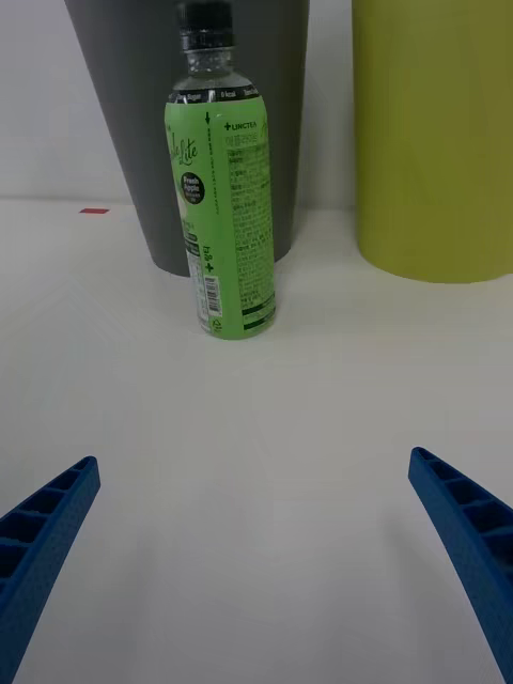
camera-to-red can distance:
Can't see any red can.
green-labelled bottle pixel:
<223, 203>
depth at the surface at <185, 462>:
23.5 cm.
measured distance the surface at <310, 644> to the surface at <376, 590>:
3.5 cm.
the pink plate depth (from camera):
Not in view.
